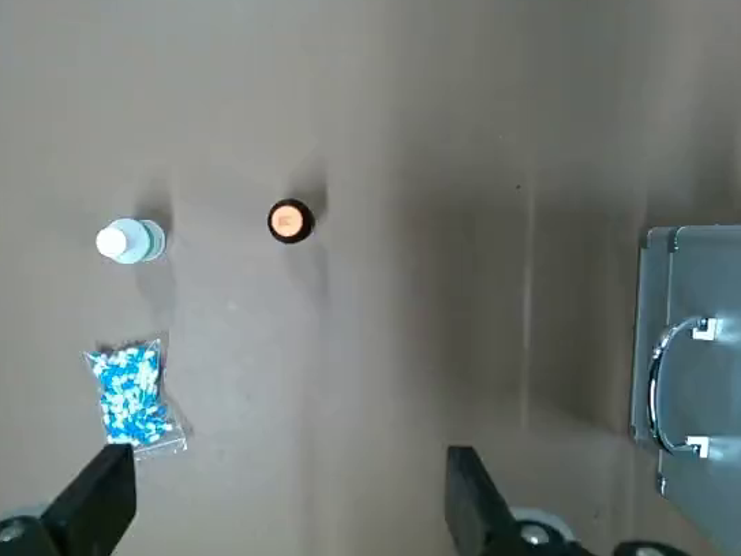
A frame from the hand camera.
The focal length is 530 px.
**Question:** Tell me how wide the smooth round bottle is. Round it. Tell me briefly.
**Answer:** Looks like 5 centimeters.

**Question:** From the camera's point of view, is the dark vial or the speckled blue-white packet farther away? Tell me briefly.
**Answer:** Farther: the speckled blue-white packet

